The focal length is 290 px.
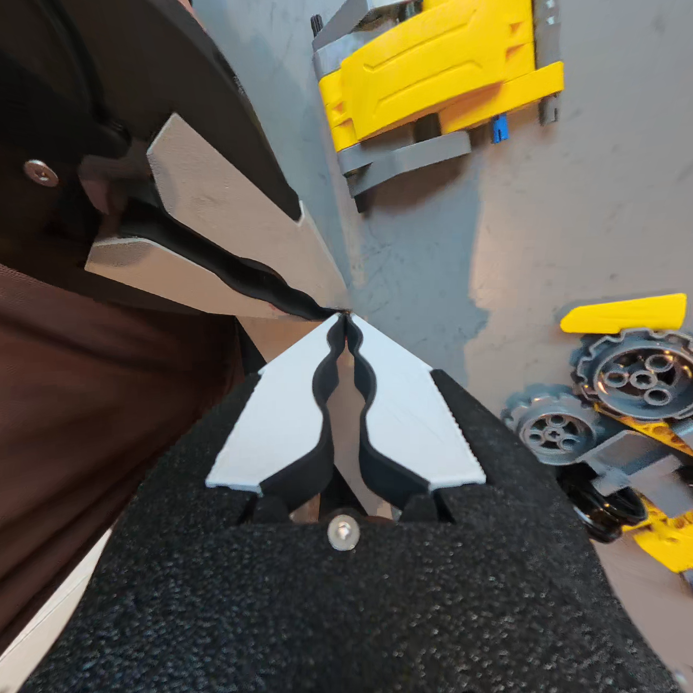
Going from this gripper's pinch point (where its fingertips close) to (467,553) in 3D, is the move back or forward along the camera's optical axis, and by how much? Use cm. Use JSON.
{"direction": "back", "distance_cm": 10.4}

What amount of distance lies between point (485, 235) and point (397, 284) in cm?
4.3

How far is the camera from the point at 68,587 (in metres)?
0.84

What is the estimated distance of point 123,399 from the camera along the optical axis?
21.3 centimetres

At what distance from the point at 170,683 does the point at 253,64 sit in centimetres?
18.9

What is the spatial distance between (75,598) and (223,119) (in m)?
1.33

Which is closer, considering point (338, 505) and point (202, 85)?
point (202, 85)

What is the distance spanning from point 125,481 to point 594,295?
1.088 feet

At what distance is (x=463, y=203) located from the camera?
0.12 m

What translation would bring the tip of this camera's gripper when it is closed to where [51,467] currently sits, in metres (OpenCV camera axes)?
(-0.183, 0.089, 0.028)

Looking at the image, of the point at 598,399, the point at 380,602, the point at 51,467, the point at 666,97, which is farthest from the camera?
the point at 51,467

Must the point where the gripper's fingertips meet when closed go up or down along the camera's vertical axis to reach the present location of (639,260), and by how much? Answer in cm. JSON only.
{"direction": "up", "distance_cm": 1.9}

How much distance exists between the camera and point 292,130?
0.13m

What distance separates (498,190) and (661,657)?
11.82 inches

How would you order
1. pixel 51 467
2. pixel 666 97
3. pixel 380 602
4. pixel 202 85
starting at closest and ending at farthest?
pixel 380 602 → pixel 202 85 → pixel 666 97 → pixel 51 467

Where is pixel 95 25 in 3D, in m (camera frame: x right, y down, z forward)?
(-0.047, -0.061, 0.055)

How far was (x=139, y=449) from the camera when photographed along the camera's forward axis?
0.23 meters

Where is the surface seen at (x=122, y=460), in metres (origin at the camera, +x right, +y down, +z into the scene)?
(-0.173, 0.089, 0.225)

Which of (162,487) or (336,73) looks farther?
(336,73)

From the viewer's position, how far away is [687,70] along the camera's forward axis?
0.09 m

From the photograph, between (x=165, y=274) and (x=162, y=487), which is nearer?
(x=162, y=487)

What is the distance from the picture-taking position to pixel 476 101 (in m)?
0.10

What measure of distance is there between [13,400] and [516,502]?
0.25m

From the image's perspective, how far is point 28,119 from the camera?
6.1cm

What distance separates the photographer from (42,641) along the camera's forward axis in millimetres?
741

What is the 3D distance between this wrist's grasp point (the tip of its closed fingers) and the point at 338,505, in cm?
16.4

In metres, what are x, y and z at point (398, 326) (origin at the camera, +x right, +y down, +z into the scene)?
(0.027, -0.011, 0.153)
